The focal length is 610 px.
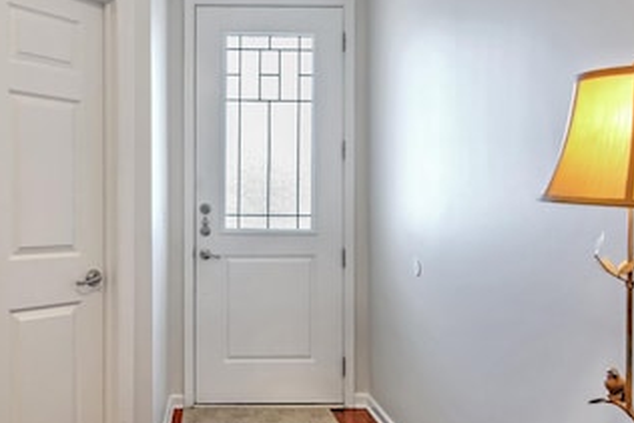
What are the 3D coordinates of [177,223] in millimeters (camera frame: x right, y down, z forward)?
(-837, 73, 3530)

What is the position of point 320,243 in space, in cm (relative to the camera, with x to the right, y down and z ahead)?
(0, 20, 368)

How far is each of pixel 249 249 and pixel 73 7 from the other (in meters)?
1.81

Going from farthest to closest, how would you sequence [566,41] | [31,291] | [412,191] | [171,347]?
[171,347] → [412,191] → [31,291] → [566,41]

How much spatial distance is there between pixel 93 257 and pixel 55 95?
61cm

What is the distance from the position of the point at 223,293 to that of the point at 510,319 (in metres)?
2.00

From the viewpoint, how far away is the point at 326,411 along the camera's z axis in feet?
11.6

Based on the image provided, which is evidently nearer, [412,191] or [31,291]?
[31,291]

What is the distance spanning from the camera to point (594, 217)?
5.15ft

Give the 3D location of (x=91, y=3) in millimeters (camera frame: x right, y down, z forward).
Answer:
(-860, -790, 2233)

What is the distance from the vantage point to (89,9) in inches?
87.5

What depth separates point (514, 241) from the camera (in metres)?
1.94

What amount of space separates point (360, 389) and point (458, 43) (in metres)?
2.18

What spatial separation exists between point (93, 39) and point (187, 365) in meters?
2.04

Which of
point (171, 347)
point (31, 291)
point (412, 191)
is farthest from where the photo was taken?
point (171, 347)

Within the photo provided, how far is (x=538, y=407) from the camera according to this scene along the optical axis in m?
1.80

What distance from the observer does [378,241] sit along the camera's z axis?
11.5 feet

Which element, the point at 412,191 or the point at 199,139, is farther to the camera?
the point at 199,139

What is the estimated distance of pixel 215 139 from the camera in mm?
3577

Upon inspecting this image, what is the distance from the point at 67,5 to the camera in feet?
7.02

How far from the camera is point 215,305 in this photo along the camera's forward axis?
141 inches

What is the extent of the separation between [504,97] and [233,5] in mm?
2116

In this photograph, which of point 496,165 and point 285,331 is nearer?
point 496,165
